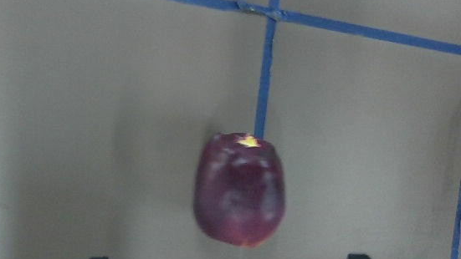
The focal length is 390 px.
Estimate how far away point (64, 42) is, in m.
0.306
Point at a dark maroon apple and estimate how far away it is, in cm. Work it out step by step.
Location: (238, 199)
Endpoints: (234, 244), (247, 134)
Span in the image = sqrt((247 - 234)^2 + (244 - 134)^2) = 111 px
Physical span: about 9.1 cm
Distance = focal length * physical span / span in the image = 390 * 9.1 / 111 = 32.0 cm
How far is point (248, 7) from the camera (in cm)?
34.0
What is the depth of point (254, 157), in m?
0.302
